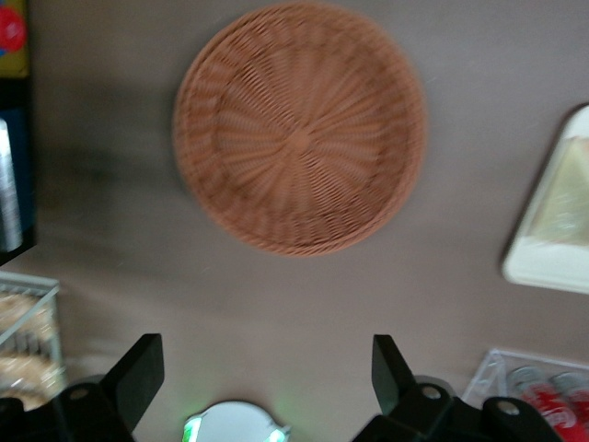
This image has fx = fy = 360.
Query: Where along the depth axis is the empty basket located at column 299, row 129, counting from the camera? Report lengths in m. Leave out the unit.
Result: 0.454
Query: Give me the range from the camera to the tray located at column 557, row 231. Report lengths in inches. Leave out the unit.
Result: 20.1
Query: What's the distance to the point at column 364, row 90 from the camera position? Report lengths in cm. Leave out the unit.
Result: 43.1
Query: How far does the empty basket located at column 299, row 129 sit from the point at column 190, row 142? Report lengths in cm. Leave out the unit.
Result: 13.5
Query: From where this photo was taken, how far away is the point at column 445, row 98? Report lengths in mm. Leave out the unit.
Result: 448
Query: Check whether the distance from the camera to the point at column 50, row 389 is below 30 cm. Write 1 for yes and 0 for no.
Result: 0
